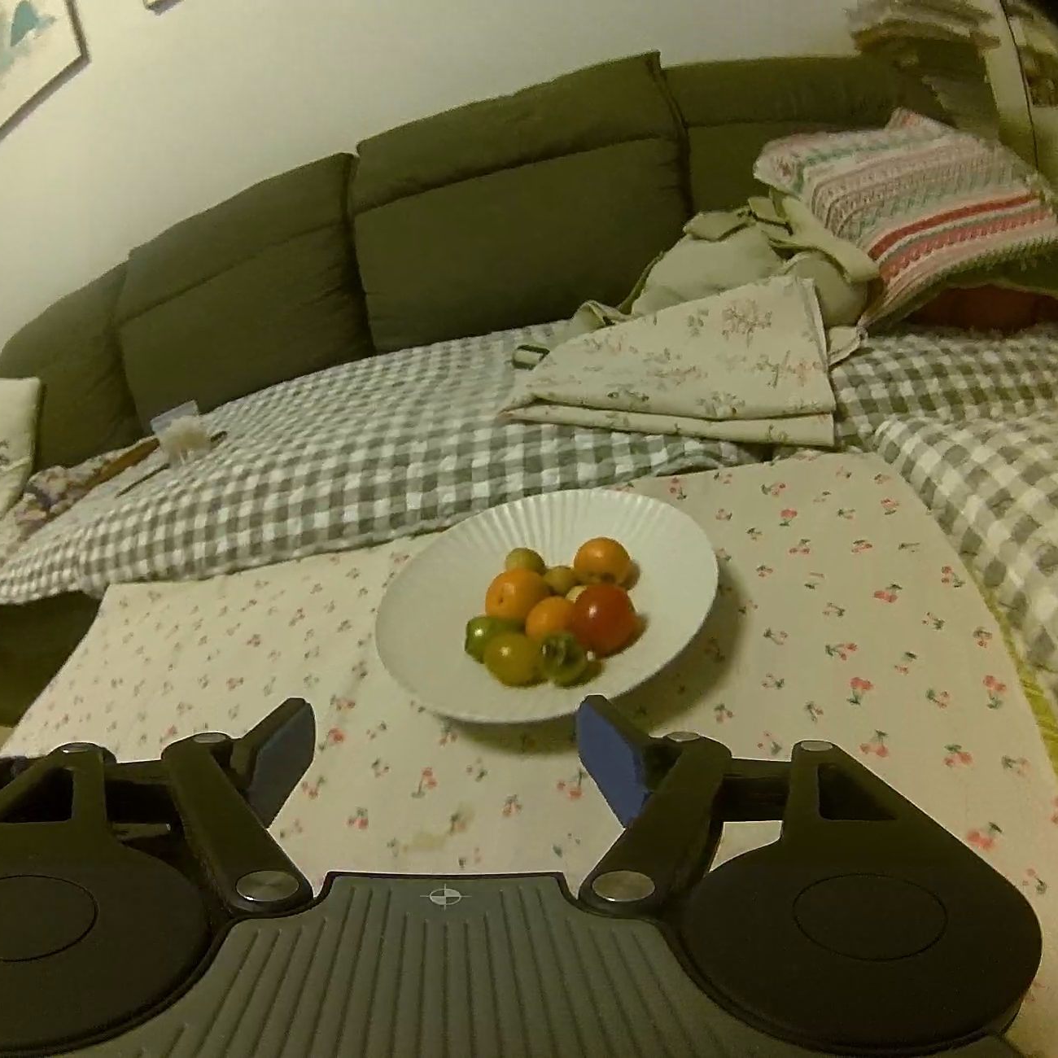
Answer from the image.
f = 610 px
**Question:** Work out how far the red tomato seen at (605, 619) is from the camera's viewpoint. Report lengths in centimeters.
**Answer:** 31.8 cm

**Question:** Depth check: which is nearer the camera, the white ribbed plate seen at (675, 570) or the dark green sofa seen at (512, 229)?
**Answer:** The white ribbed plate

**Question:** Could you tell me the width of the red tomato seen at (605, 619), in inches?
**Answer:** 1.5 in

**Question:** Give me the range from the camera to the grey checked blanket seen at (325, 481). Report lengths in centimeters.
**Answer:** 58.3 cm

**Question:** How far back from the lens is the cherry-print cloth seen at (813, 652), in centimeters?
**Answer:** 28.9 cm

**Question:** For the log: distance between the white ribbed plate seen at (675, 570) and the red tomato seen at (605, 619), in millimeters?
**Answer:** 68 mm

